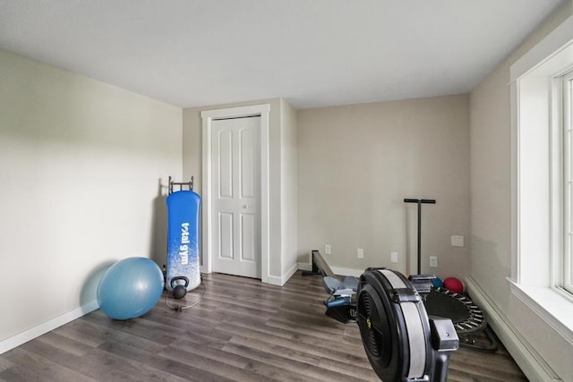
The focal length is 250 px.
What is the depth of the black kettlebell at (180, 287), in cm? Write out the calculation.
Edges: (179, 276), (179, 299)
Real size ≈ 25.4 cm
Size in the image = 299 - 276 = 23 px
Distance = focal length · real size / size in the image = 250 · 25.4 / 23 = 276.1 cm
